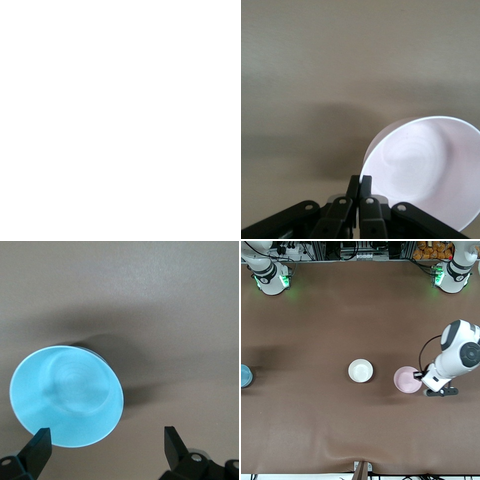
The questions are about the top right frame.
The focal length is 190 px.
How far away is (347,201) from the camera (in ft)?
0.386

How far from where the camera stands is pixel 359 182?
0.148 m

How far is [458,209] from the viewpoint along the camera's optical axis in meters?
0.172

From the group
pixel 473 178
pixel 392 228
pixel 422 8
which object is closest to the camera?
pixel 392 228

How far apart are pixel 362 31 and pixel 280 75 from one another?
121 millimetres

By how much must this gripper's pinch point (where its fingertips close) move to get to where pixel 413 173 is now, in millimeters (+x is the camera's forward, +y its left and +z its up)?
(34, -55, 8)

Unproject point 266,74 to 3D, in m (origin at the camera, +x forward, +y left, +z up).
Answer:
(0.258, 0.122, 0.058)

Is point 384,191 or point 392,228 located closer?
point 392,228

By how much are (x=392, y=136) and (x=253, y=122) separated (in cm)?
19.5

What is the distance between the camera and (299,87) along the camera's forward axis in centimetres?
26.4

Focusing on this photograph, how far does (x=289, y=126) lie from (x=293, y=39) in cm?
11.5

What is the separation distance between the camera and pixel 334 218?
0.311 feet

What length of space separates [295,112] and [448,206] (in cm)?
21.8

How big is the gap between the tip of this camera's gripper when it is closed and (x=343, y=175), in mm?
133

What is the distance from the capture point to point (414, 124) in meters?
0.185

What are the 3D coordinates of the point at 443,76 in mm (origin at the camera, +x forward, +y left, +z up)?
(274, -122, 64)

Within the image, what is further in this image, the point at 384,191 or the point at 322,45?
the point at 322,45

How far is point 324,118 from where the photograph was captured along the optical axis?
275mm

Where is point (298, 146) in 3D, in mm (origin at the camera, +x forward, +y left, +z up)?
(280, 88, -39)

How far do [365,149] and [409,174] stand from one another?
10.0 cm

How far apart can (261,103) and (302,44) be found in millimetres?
95

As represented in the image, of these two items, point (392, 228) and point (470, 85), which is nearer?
point (392, 228)

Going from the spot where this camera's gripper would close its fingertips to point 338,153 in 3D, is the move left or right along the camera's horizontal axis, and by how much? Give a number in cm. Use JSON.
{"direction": "left", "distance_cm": 3.2}

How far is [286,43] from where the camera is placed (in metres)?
0.252

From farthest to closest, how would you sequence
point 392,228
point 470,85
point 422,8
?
point 470,85 > point 422,8 > point 392,228

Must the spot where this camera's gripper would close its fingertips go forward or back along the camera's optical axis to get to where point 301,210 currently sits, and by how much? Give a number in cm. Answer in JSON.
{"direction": "back", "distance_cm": 5.6}

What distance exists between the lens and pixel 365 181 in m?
0.149
